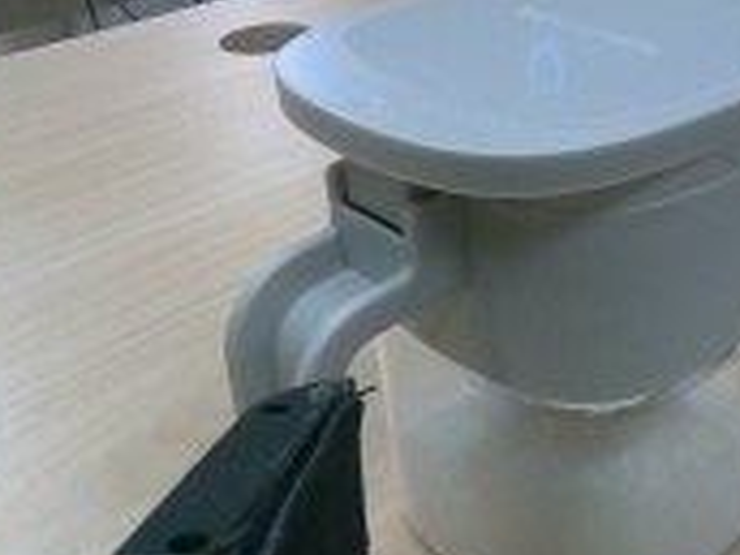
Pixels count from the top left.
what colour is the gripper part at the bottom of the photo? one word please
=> black
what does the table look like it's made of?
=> it looks like light-coloured wood or a wood-effect laminate.
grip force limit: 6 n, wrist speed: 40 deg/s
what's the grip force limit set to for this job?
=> the grip force limit is set to 6 n.
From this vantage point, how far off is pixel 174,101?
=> 0.469 m.
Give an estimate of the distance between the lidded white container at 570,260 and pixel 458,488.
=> 0.068 m.
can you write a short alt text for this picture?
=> a dark gripper finger near the handle of a grey pitcher-like container with a lid on a pale wooden table.
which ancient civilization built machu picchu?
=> machu picchu was built by the inca.
